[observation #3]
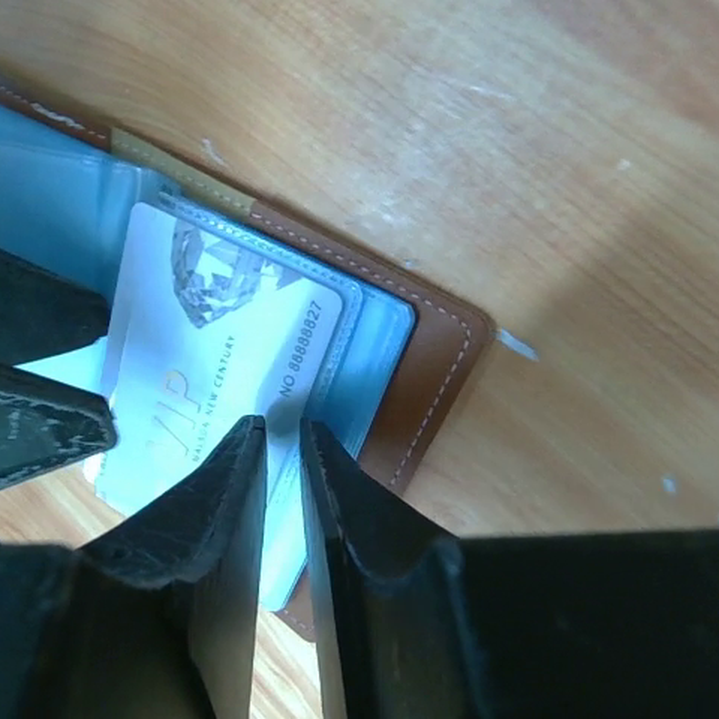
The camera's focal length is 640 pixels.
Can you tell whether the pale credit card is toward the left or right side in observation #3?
left

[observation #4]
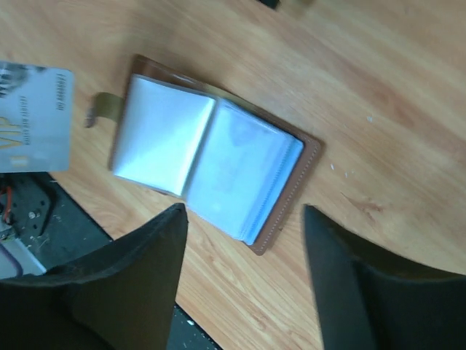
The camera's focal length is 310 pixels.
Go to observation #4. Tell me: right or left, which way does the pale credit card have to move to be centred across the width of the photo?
right

